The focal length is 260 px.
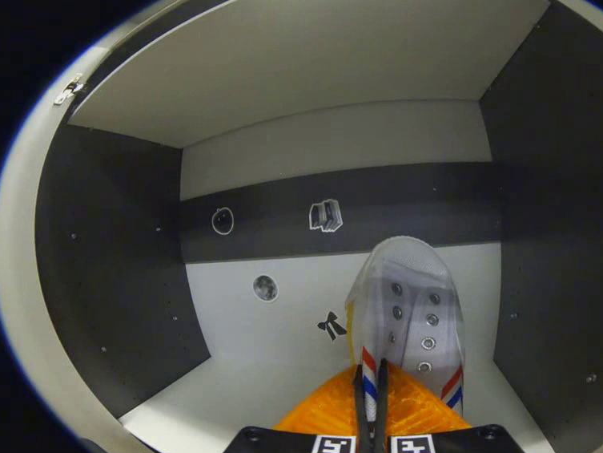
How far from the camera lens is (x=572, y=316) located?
0.10m

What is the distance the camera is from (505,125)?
0.658ft

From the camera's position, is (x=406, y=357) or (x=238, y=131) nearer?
(x=406, y=357)

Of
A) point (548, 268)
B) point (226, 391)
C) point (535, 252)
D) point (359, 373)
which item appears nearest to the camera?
point (359, 373)

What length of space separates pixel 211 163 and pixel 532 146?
17.17 inches

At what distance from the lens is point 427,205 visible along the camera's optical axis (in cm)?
28.9

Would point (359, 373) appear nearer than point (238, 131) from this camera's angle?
Yes

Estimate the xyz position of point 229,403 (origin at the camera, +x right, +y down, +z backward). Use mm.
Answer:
(-123, 262, -261)

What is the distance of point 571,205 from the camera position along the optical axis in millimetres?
107

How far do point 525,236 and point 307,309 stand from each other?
0.30m

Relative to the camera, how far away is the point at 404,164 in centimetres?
29.9

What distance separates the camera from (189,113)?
295mm

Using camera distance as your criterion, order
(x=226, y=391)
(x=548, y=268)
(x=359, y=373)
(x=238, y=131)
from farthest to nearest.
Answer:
(x=238, y=131)
(x=226, y=391)
(x=548, y=268)
(x=359, y=373)

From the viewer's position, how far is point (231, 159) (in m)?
0.38

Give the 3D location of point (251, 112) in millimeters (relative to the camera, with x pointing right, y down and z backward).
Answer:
(-82, -185, -332)

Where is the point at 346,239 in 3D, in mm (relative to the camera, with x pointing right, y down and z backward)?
(57, 19, -324)

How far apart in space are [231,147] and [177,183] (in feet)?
0.41

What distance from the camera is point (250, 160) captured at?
0.37 meters

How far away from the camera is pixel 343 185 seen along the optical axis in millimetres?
325

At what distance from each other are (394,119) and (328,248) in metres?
0.22

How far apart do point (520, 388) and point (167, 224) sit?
567mm

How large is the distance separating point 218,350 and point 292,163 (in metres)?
0.38

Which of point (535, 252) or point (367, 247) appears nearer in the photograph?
point (535, 252)
